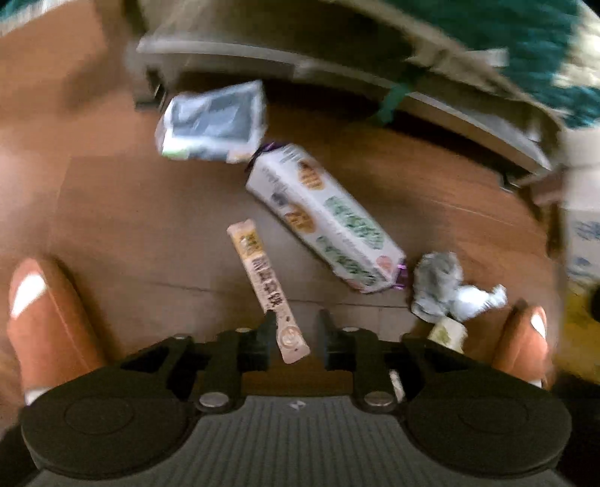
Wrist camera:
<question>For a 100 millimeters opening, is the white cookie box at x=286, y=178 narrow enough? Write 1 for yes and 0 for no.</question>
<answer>1</answer>
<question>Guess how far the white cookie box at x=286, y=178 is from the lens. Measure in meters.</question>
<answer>0.254 meters.</answer>
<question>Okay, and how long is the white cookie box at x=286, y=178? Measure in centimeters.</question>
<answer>18.1 centimeters.</answer>
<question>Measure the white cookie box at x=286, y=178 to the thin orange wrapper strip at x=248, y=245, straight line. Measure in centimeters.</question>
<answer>8.2 centimeters.</answer>
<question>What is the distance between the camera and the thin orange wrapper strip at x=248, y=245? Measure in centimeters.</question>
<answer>29.0 centimeters.</answer>
